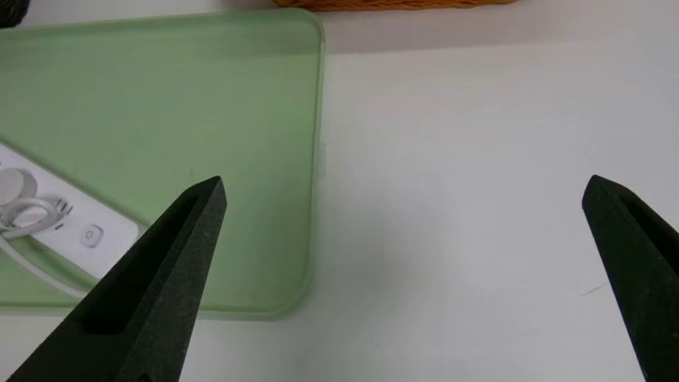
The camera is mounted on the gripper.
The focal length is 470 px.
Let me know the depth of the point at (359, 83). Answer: Estimated at 15.9 in.
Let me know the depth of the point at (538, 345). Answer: Estimated at 12.1 in.
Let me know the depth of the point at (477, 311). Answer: Estimated at 12.7 in.
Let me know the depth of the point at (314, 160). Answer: Estimated at 14.9 in.
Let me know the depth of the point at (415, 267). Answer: Estimated at 13.4 in.
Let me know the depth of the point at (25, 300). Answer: Estimated at 15.2 in.
